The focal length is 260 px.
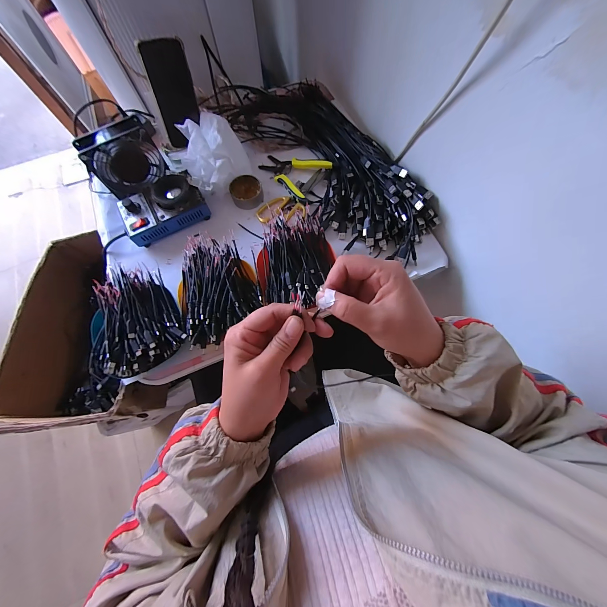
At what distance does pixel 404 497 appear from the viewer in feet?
0.682

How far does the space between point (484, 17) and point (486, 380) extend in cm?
40.3

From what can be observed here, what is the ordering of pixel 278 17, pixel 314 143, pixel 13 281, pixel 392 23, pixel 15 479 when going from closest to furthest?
pixel 392 23 → pixel 314 143 → pixel 278 17 → pixel 15 479 → pixel 13 281

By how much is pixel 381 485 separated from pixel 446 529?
2.13 inches

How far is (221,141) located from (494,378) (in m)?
0.574

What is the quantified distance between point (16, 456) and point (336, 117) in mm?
1392

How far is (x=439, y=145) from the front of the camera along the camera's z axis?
16.40 inches

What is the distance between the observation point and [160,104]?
1.663ft

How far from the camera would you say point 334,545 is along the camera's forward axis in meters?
0.204

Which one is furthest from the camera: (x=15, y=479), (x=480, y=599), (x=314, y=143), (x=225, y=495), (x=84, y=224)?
(x=84, y=224)

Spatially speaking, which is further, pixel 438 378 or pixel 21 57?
pixel 21 57

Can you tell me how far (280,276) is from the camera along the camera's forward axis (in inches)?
16.95

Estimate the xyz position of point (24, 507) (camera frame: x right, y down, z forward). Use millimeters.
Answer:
(-912, 667, 854)

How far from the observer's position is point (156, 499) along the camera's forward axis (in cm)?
24.4

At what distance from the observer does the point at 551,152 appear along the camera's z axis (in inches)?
11.41

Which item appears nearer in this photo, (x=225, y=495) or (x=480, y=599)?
(x=480, y=599)

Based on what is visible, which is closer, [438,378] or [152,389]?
[438,378]

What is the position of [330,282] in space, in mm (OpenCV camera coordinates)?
(24, -19, 233)

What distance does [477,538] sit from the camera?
17.1cm

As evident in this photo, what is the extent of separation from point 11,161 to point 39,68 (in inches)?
25.23

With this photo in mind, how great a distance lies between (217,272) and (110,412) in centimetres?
36.4

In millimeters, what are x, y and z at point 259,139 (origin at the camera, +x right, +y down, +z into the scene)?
(-94, -347, 554)

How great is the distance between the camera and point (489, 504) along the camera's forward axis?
185 mm
